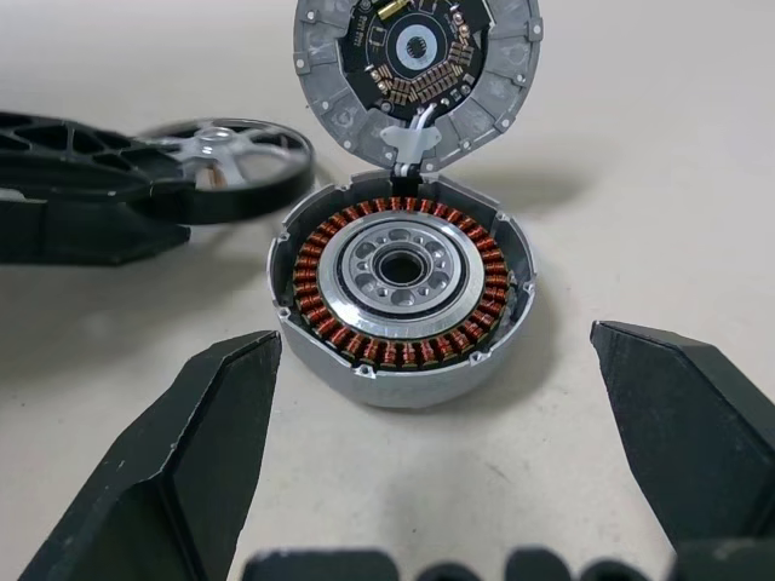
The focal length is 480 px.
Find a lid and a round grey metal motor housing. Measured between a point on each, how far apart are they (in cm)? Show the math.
Lid: at (413, 81), depth ≈ 18.1 cm
Round grey metal motor housing: at (367, 384), depth ≈ 14.6 cm
Gap across the image ≈ 11.0 cm
Depth gap = 18.1 − 14.6 = 3.5 cm
Distance = √(gap across the image² + depth gap²) = √(11.0² + 3.5²) = 11.5 cm
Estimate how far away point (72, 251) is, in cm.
16.4
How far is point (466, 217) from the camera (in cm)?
18.7
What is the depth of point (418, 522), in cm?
14.2
